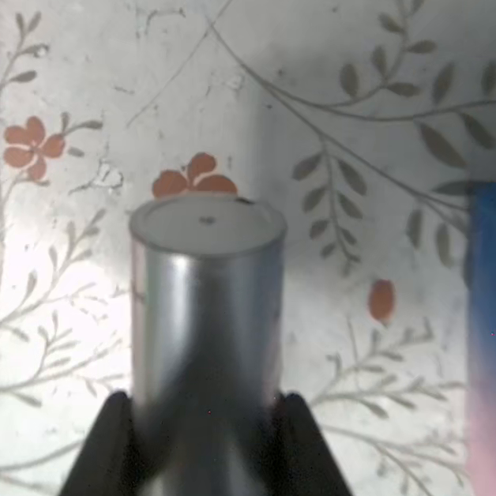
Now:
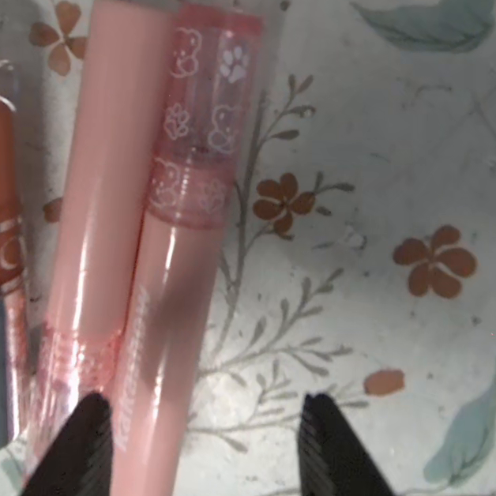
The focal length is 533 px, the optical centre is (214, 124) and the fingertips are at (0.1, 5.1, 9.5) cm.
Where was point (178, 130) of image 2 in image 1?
out of view
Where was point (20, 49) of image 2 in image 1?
out of view
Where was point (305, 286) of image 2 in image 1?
[70, 231]
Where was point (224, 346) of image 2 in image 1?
[0, 302]
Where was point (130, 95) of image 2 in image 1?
out of view
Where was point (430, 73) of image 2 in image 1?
out of view
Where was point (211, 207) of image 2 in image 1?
out of view
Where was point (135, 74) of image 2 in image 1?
out of view
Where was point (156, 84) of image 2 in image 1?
out of view
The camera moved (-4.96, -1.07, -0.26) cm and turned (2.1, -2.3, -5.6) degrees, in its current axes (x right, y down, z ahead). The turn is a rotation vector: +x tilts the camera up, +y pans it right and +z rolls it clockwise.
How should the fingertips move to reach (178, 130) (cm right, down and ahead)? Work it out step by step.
In image 1: out of view, so can't triangulate
Depth by eye ≈ 10.1 cm
Right of the camera = (x − centre x) × depth / focal length = (178 − 214) × 10.1 / 533 = -0.7 cm
Down from the camera = (y − centre y) × depth / focal length = (130 − 124) × 10.1 / 533 = 0.1 cm
Offset = (right, down, depth) − fingertips = (-0.7, 0.1, 10.1) − (0.1, 5.1, 9.5) = (-0.8, -5.0, 0.6) cm
Between the fingers? no
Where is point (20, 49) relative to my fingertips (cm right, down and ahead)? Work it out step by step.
In image 1: out of view, so can't triangulate
Depth by eye ≈ 11.6 cm
Right of the camera = (x − centre x) × depth / focal length = (20 − 214) × 11.6 / 533 = -4.2 cm
Down from the camera = (y − centre y) × depth / focal length = (49 − 124) × 11.6 / 533 = -1.6 cm
Offset = (right, down, depth) − fingertips = (-4.2, -1.6, 11.6) − (0.1, 5.1, 9.5) = (-4.3, -6.7, 2.1) cm
Between the fingers? no
